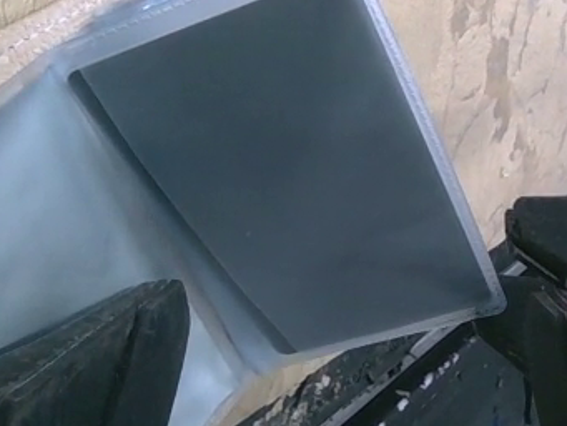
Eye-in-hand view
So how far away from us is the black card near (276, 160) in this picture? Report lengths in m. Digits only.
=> 0.136
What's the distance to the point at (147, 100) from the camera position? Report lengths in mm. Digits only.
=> 133
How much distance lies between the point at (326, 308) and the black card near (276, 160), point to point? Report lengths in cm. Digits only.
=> 4.1
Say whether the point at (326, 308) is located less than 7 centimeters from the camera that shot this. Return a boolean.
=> False
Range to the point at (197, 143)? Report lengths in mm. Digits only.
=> 137
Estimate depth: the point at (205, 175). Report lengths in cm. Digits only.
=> 14.2
